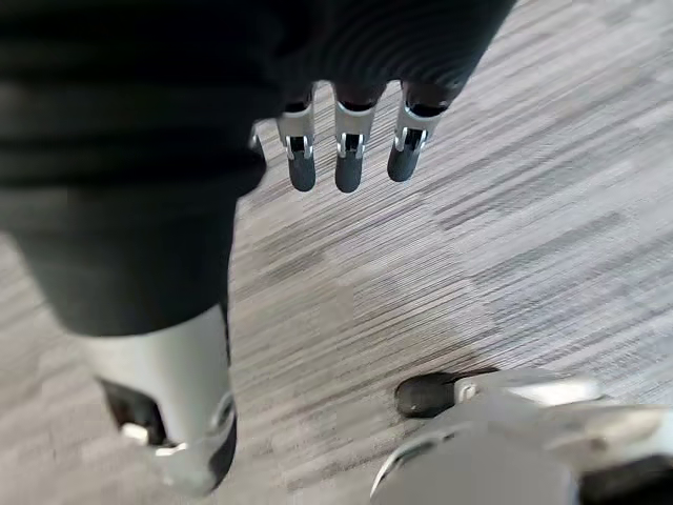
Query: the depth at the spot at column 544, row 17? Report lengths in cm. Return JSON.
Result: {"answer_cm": 68.2}
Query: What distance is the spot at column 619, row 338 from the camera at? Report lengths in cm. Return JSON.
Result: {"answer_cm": 49.0}
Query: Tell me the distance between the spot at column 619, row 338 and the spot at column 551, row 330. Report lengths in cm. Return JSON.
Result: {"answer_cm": 9.7}
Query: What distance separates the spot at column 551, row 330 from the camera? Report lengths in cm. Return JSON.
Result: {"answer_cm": 51.2}
